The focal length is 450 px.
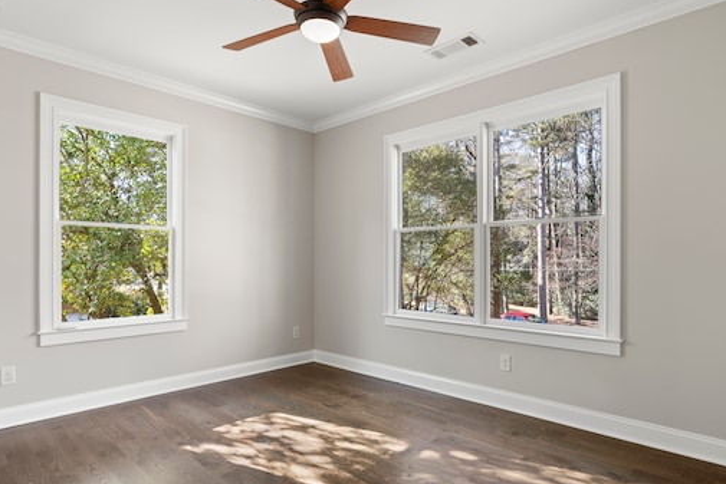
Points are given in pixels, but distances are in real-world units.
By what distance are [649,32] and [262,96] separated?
3.25 m

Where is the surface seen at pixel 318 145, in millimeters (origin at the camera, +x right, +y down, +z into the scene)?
(-532, -1136, 5398)

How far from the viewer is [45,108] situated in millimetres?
3448

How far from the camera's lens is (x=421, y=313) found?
433 centimetres

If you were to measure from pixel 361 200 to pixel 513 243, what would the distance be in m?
1.76

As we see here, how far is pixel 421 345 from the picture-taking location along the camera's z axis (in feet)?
13.8

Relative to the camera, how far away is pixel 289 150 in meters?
5.18

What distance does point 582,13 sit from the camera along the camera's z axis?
3058 mm

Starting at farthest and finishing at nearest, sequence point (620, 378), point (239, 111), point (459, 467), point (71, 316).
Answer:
1. point (239, 111)
2. point (71, 316)
3. point (620, 378)
4. point (459, 467)

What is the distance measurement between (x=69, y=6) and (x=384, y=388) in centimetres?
377

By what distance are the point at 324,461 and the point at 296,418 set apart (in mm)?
773

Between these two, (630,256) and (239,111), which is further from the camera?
(239,111)

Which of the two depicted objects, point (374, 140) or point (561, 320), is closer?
point (561, 320)

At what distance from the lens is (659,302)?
2.90 meters

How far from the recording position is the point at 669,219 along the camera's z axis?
2895mm

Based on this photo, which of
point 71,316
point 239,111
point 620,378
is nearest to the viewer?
point 620,378

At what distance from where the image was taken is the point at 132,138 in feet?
13.2

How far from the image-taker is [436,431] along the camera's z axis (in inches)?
122

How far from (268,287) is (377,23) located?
314 centimetres

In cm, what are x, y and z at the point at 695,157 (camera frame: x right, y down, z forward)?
(206, -52, 282)

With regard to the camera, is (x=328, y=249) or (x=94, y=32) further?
(x=328, y=249)

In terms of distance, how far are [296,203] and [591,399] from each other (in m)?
3.54

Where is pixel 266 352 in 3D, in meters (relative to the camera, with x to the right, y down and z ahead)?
(-1.05, 1.21, 4.83)
